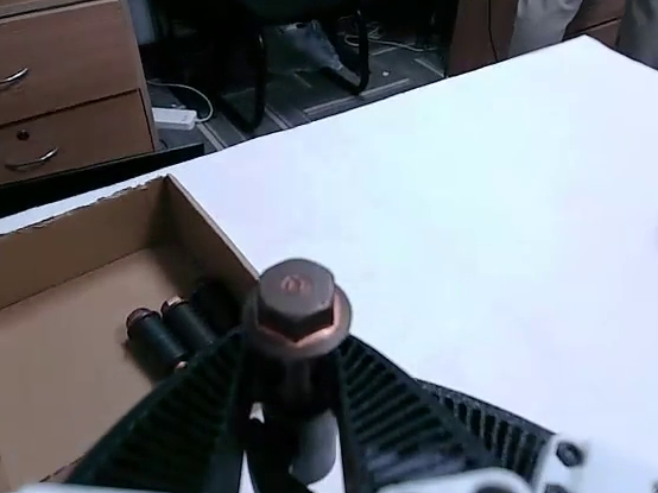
[request] Camera-to-point at (422, 48) range?
[reply] 1.6 m
[request] Say whether the point at (221, 128) is located less than 3 m from the camera that shot this. Write 1 for yes and 0 for no.
[reply] 1
[request] Can you tell how far the point at (576, 222) is from the camera?
[reply] 0.4 m
